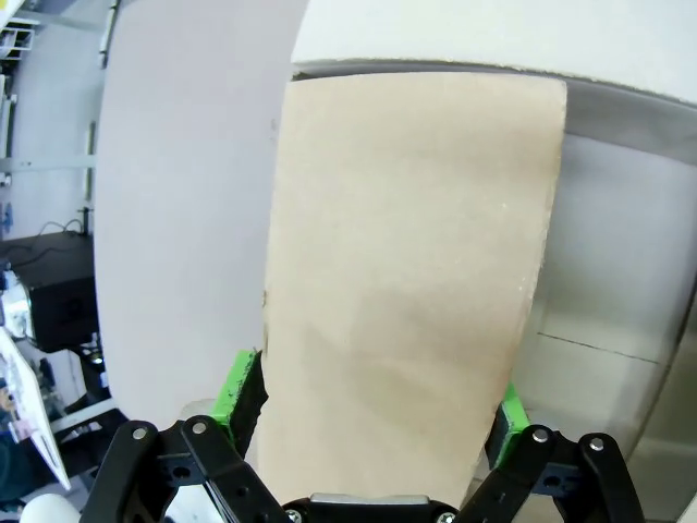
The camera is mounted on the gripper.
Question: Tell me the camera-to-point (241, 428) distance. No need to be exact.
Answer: about 11 centimeters

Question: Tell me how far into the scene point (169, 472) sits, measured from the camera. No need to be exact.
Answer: about 9 centimeters

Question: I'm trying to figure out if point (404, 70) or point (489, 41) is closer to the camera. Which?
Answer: point (489, 41)

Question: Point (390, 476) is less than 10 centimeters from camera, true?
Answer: no

